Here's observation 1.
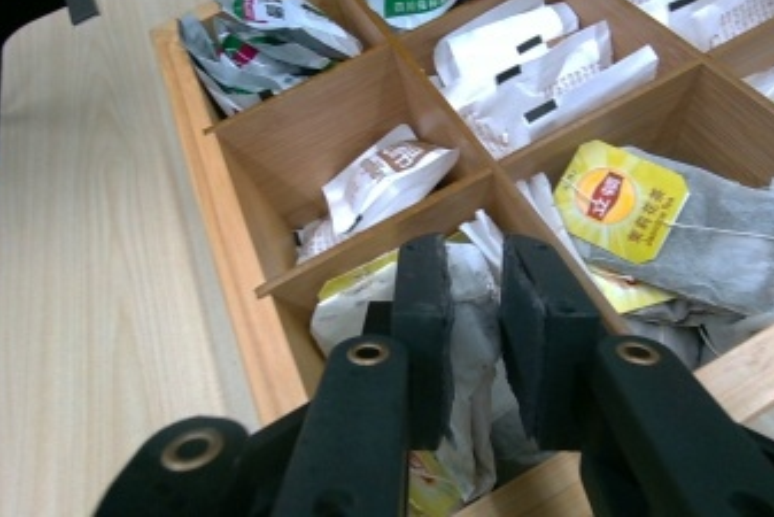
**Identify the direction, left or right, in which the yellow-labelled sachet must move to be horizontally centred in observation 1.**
Left.

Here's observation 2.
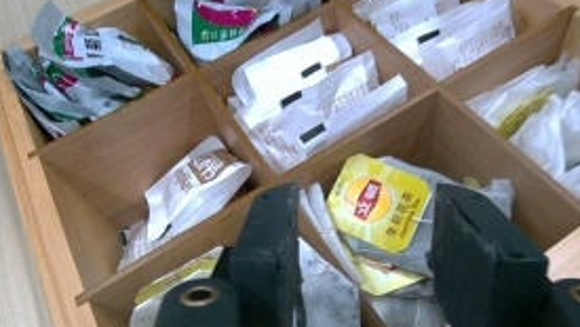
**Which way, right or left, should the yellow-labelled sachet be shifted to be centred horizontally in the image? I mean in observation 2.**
Left.

